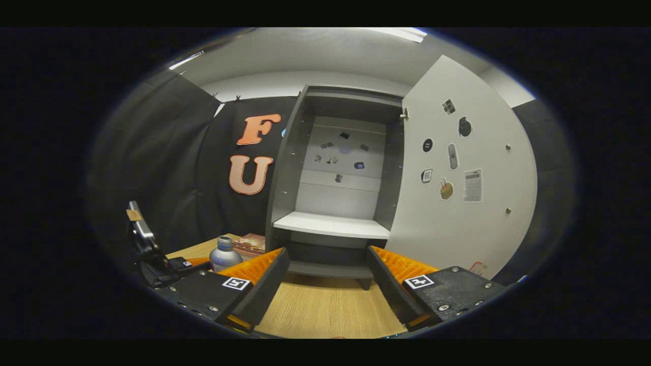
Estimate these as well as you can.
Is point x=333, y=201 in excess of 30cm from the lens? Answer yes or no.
yes
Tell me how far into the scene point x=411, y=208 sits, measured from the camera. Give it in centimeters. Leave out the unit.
36.5
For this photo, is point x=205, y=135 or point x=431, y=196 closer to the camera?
point x=431, y=196
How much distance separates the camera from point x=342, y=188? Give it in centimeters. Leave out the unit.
75.2
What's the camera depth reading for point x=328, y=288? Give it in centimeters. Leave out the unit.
45.4
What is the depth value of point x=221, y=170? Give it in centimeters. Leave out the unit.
95.5
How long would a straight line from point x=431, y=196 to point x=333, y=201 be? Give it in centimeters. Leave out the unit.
51.3
